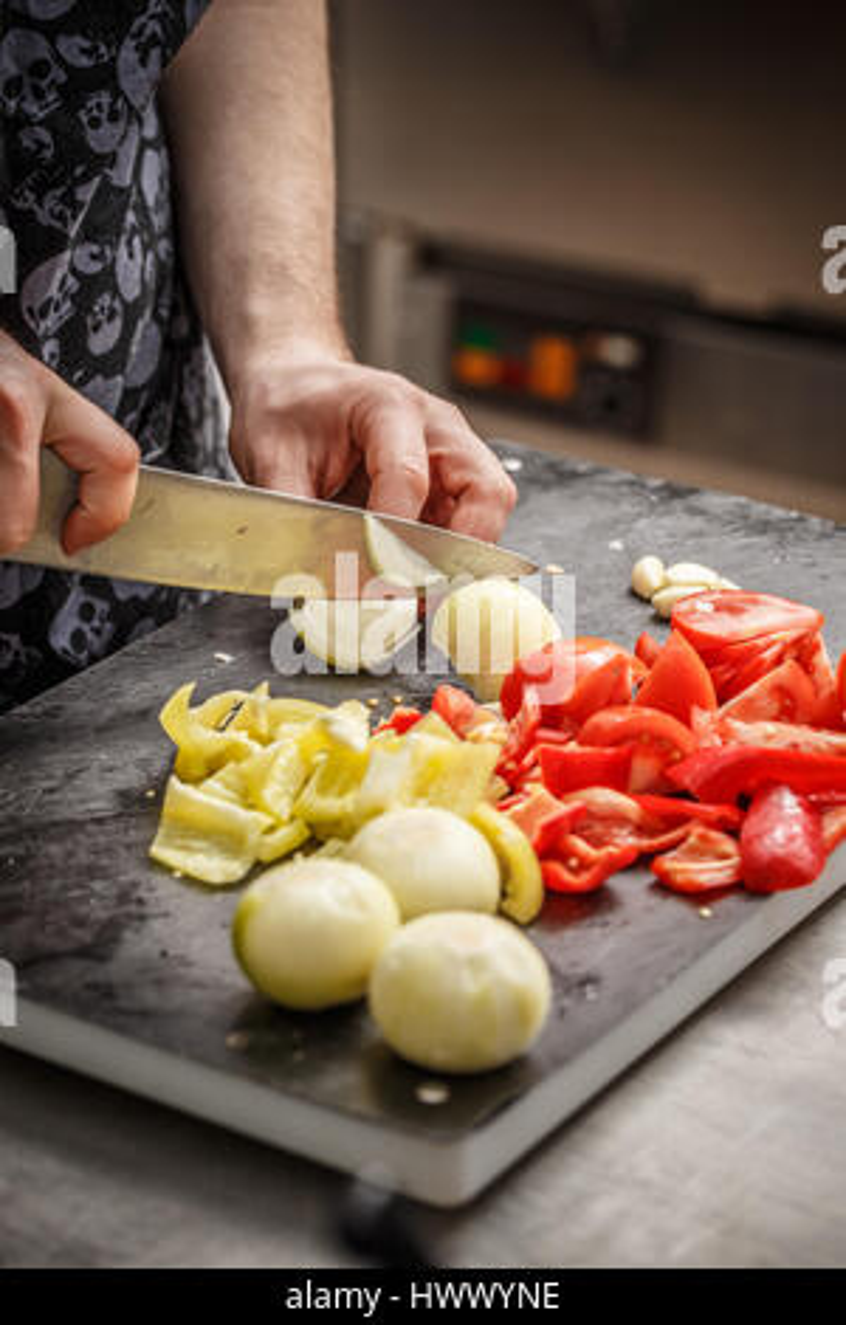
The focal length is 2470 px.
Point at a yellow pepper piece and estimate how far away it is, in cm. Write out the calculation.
Pixel: (511, 864)
Endpoints: (483, 802), (534, 917)
Size in the image = sqrt((534 - 483)^2 + (917 - 802)^2) = 126 px
Actual size: about 5.1 cm
Depth = focal length * actual size / size in the image = 2470 * 5.1 / 126 = 100.0 cm
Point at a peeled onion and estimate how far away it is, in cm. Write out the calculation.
Pixel: (461, 993)
Endpoints: (370, 990), (551, 993)
Size in the image = sqrt((551 - 370)^2 + (993 - 990)^2) = 181 px
Actual size: about 6.5 cm
Depth = focal length * actual size / size in the image = 2470 * 6.5 / 181 = 88.7 cm
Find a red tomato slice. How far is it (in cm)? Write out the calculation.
Pixel: (740, 618)
Endpoints: (672, 618), (822, 615)
Size in the image = sqrt((822 - 672)^2 + (618 - 615)^2) = 150 px
Actual size: about 7.0 cm
Depth = focal length * actual size / size in the image = 2470 * 7.0 / 150 = 115.3 cm
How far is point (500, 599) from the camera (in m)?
1.166
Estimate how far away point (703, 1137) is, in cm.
91.2
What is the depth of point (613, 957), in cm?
97.3
